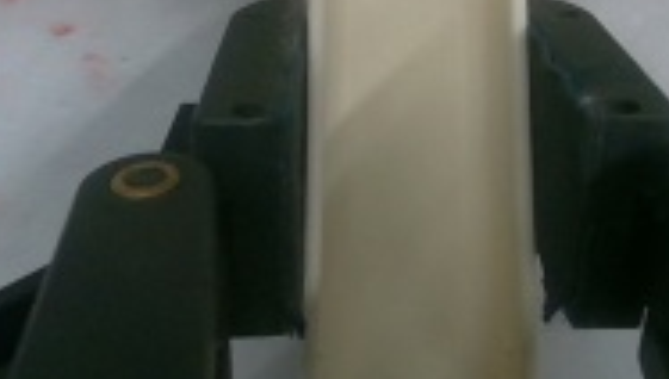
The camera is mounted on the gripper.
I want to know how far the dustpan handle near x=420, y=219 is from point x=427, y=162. roughly 0.7 cm
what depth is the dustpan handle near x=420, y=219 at roughly 10.1 cm
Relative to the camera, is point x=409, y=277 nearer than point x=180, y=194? no
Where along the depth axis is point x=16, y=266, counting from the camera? roughly 11.0 cm
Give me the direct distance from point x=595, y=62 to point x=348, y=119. roughly 3.2 cm
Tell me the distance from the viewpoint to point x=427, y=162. roughly 10.1 cm
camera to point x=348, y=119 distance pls roughly 10.0 cm
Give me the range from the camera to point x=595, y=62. roughly 8.2 cm
